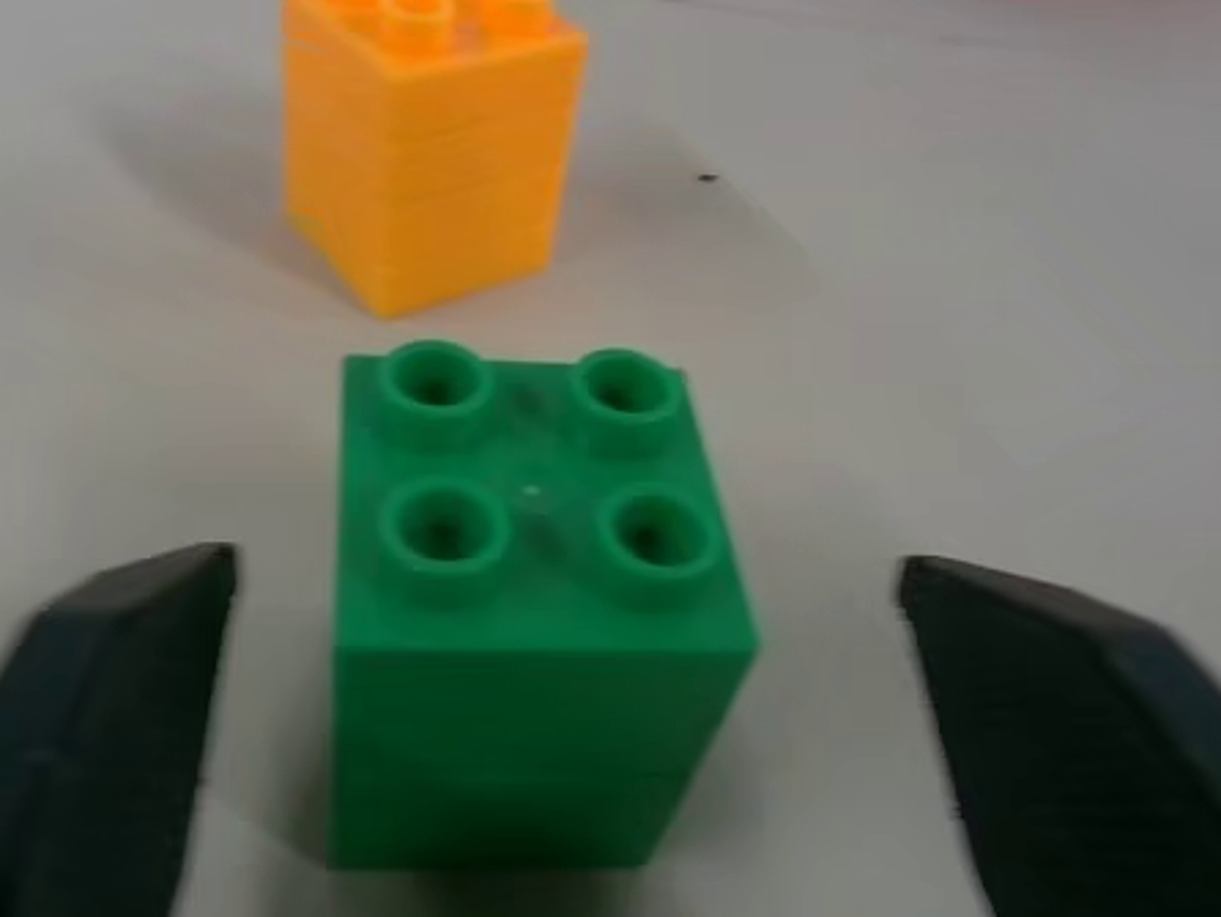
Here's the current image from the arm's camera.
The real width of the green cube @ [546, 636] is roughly 33 millimetres.
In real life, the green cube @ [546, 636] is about 50 millimetres long.
